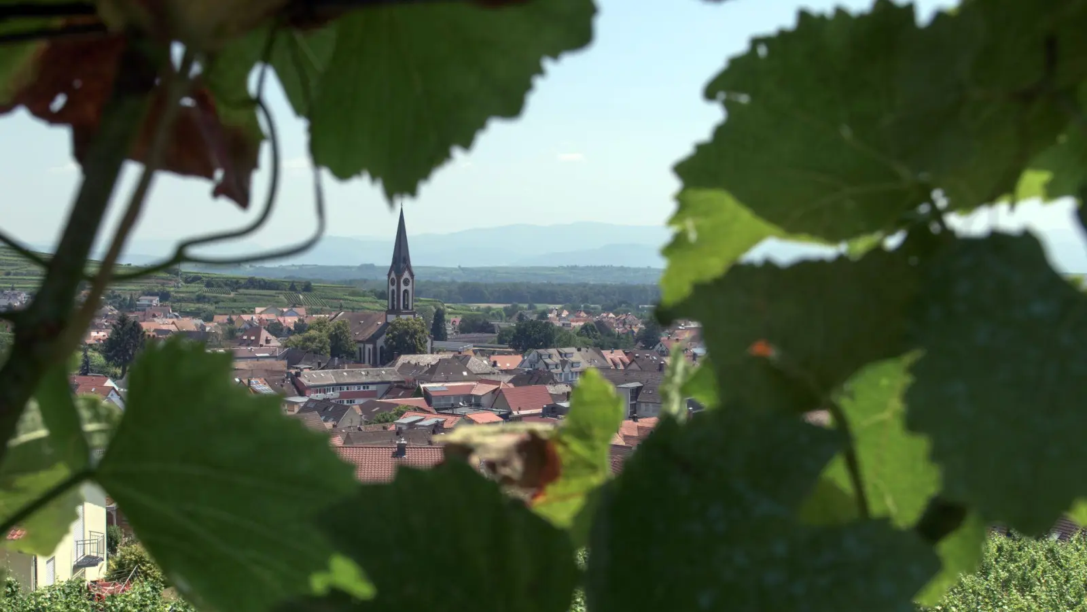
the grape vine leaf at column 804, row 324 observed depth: 50.7 cm
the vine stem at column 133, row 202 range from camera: 50.7 cm
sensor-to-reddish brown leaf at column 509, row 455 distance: 51.3 cm
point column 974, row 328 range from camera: 50.5 cm
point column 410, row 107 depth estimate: 51.7 cm
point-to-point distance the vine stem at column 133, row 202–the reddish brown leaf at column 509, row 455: 19.0 cm
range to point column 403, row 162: 51.8 cm
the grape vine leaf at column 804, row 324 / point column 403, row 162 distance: 18.3 cm
